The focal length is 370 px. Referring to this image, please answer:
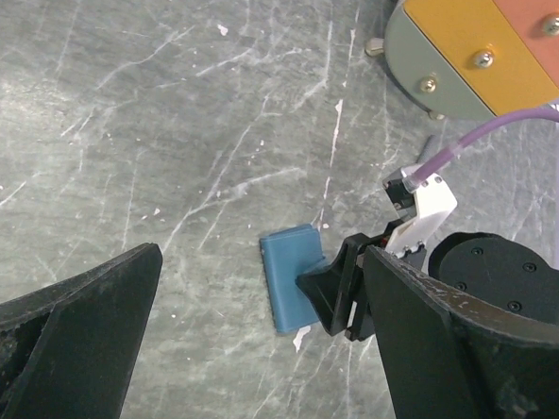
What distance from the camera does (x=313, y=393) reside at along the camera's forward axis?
1.398ft

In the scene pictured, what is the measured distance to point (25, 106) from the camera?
0.310 meters

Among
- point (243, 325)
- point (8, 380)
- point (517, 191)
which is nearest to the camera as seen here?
point (8, 380)

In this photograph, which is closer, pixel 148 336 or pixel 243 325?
pixel 148 336

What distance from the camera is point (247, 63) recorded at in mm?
431

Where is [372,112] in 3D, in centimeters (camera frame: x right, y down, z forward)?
(13.3, -13.9, 53.0)

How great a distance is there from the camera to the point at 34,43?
31.9 cm

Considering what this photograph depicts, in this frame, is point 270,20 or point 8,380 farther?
point 270,20

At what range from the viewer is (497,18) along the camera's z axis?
0.407 meters

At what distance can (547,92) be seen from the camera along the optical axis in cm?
46.3

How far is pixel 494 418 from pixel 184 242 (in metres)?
0.330

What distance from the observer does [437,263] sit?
227mm

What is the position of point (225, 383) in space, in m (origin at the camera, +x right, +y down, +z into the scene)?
(-0.055, 0.177, 0.373)

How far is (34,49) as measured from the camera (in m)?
0.318

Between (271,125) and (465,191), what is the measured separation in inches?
15.02

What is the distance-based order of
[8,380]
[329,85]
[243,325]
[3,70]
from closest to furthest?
[8,380]
[3,70]
[243,325]
[329,85]

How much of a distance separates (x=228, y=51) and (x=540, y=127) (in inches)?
28.66

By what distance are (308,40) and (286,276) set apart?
1.009ft

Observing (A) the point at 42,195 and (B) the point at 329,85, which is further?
(B) the point at 329,85

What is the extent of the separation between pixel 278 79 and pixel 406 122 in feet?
0.750

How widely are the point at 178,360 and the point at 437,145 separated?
19.60 inches

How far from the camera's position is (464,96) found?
51.3 centimetres

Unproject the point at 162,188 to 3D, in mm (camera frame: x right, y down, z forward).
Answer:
(-115, -21, 363)
